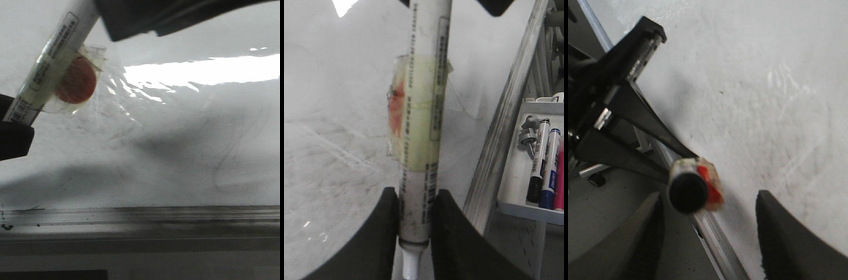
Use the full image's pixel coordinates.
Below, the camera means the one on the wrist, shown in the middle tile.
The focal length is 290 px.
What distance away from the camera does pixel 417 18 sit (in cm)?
9.8

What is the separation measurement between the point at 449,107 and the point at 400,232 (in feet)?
0.49

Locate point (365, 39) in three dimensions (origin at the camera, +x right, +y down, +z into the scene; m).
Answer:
(-0.050, -0.085, 0.241)

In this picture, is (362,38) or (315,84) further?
(362,38)

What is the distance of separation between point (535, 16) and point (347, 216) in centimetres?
36.6

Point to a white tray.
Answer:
(510, 193)

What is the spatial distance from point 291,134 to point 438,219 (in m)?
0.12

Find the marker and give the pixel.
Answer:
(423, 87)

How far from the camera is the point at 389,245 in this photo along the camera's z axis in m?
0.08

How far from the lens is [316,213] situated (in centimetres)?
16.2

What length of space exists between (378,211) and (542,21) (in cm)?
39.6

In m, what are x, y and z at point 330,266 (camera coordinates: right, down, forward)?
(-0.021, 0.028, 0.066)

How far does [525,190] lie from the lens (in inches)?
15.65

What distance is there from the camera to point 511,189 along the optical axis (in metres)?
0.40

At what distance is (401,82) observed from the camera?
10.8 centimetres

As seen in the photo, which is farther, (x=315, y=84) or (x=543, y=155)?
(x=543, y=155)

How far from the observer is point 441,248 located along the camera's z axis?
0.09 meters

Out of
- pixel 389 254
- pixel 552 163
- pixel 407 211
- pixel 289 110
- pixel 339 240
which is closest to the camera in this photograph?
pixel 389 254

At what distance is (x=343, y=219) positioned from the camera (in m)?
0.17
